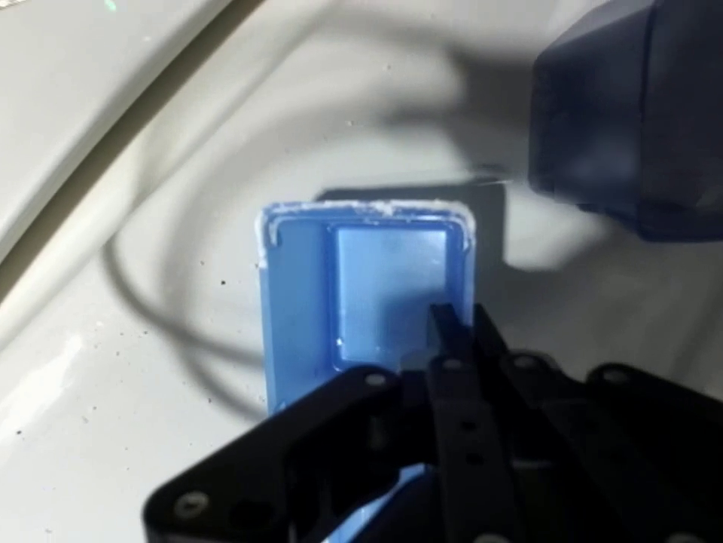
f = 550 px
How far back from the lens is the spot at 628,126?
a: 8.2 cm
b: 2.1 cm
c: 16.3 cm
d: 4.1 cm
c
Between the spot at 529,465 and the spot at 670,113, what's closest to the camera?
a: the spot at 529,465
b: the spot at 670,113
a
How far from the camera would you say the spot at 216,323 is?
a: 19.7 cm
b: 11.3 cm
a
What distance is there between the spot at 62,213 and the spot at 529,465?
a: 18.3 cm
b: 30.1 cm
a
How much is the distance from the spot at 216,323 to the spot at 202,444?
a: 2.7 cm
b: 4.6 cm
b
